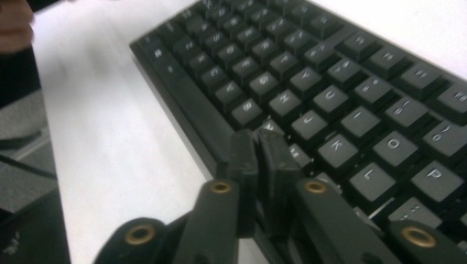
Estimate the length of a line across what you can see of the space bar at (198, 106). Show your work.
Physical size ≈ 1.7 cm
Edge pixels: (185, 116), (208, 100)
Size in the image = √((208 − 185)² + (116 − 100)²) = 28 px
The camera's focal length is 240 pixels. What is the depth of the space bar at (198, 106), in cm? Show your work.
Distance = focal length × physical size ÷ size in the image = 240 × 1.7 ÷ 28 = 14.6 cm
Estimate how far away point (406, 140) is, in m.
0.105
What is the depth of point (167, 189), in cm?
14.2
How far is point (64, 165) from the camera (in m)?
0.168
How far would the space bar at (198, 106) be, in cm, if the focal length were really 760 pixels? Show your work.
Distance = focal length × physical size ÷ size in the image = 760 × 1.7 ÷ 28 = 46.1 cm
